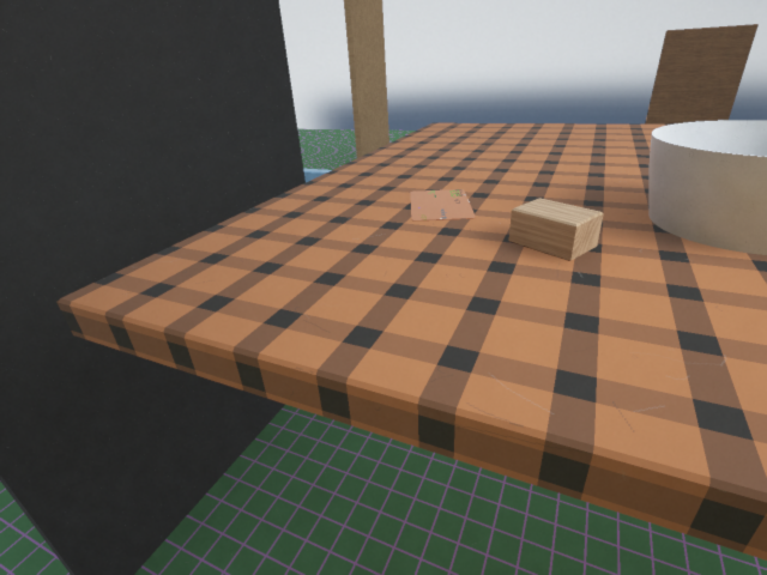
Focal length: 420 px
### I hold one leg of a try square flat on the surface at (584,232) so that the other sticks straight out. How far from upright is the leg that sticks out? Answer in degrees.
90

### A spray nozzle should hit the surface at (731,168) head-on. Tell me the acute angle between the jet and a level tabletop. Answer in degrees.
7

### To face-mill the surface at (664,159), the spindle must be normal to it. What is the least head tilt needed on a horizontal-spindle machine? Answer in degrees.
8

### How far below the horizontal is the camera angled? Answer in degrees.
29

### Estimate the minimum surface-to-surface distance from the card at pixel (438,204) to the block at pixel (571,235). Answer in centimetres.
5

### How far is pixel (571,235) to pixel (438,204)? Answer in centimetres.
15

